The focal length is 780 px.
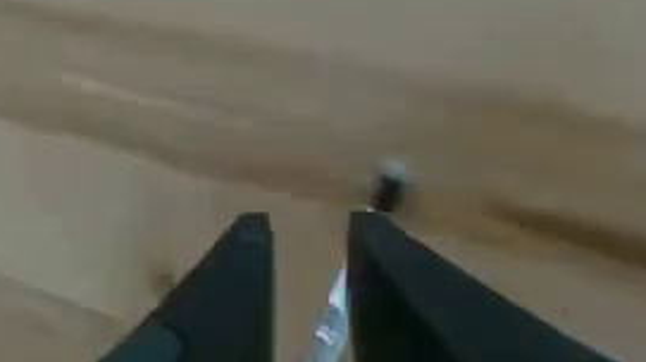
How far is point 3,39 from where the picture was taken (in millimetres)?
153

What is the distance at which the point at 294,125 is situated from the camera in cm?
14.2

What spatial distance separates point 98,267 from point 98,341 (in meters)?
0.01

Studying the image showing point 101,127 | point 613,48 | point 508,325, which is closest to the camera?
point 508,325

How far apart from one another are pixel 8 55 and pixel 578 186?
4.39 inches

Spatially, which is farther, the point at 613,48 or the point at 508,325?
the point at 613,48

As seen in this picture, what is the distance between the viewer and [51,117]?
15.2 cm

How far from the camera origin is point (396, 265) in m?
0.09

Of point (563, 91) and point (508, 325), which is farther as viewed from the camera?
point (563, 91)

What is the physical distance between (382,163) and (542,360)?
0.241ft

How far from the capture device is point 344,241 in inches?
5.62

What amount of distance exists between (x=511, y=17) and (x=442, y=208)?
0.04 m

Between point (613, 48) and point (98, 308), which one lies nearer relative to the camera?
point (613, 48)

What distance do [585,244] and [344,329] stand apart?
4.4cm

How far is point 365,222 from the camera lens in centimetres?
10.1

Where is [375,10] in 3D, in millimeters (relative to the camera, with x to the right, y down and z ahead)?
(9, -30, 137)

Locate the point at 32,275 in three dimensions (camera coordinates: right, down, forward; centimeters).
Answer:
(-6.0, 1.9, 15.7)

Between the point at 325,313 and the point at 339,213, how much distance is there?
1.9 centimetres

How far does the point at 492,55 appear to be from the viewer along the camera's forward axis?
5.27 inches

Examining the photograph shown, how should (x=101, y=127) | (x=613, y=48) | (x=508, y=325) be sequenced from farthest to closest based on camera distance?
(x=101, y=127), (x=613, y=48), (x=508, y=325)

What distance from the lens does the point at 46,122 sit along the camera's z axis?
0.15 m

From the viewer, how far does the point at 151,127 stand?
148 millimetres

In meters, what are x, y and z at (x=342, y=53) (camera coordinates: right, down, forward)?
(0.003, -0.023, 0.139)
